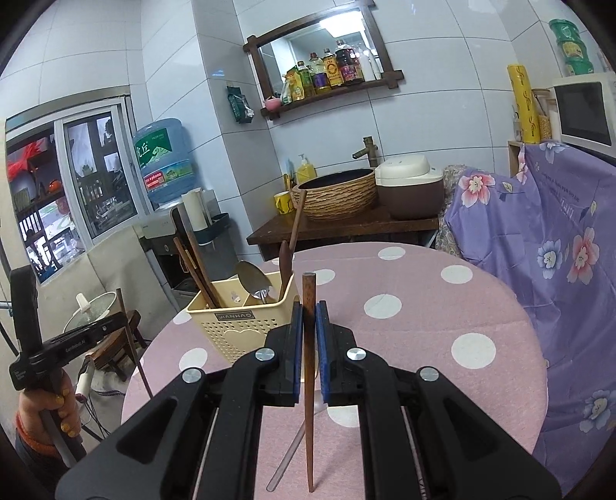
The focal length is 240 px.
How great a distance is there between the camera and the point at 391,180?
682 millimetres

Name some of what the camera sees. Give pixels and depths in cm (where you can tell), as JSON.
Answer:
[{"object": "holder", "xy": [239, 323], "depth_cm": 26.2}, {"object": "thin pale rod", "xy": [291, 454]}]

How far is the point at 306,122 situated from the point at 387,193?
70.6 cm

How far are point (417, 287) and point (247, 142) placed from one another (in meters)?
1.021

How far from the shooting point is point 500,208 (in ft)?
1.783

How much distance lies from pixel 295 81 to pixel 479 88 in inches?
36.17

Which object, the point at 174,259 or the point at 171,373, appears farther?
the point at 174,259

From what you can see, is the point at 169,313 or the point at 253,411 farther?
the point at 169,313

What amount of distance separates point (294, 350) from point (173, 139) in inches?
43.86

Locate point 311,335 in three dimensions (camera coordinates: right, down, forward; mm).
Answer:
(2, 43, 113)

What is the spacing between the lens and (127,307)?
2.911ft

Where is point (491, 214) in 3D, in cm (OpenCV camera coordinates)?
(55.9, -10.4, 55.9)

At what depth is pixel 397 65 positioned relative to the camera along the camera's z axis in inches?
32.51

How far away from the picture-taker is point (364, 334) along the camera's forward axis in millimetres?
362

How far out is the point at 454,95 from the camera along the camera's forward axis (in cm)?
79.0

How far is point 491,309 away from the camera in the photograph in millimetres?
302

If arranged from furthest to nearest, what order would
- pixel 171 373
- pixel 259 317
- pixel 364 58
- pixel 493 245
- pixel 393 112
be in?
pixel 393 112 → pixel 364 58 → pixel 493 245 → pixel 171 373 → pixel 259 317

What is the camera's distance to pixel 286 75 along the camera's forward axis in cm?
97.2
